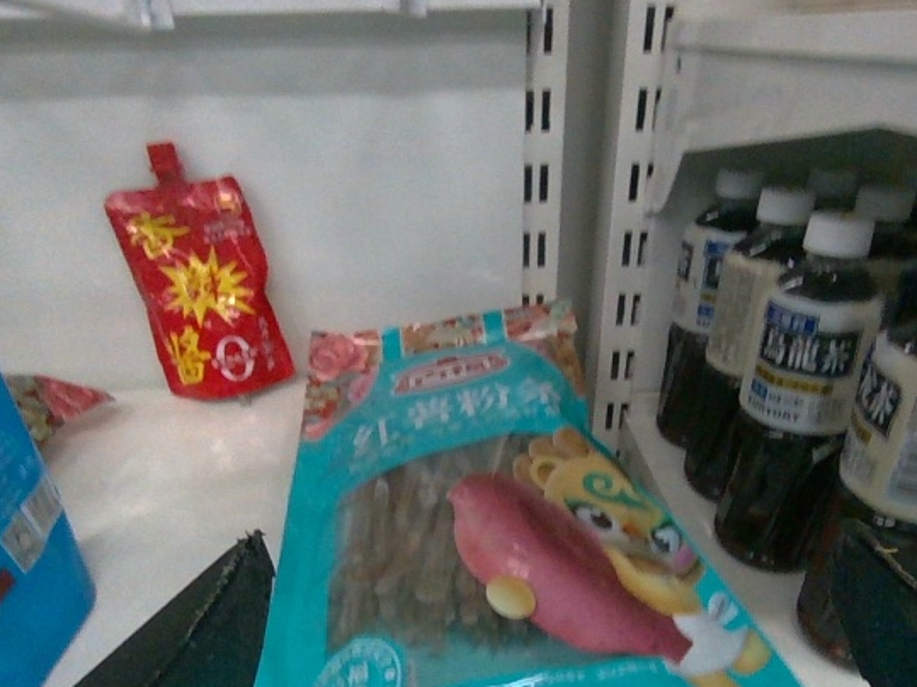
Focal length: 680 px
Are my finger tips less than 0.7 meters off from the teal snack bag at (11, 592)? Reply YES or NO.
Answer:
YES
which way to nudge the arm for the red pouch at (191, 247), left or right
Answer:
Left
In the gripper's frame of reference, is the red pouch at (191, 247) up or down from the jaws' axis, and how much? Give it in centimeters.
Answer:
Down 7 centimeters
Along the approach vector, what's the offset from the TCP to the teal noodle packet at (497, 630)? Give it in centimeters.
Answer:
~11 centimeters
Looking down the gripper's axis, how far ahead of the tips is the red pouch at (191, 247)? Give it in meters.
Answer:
~0.39 meters
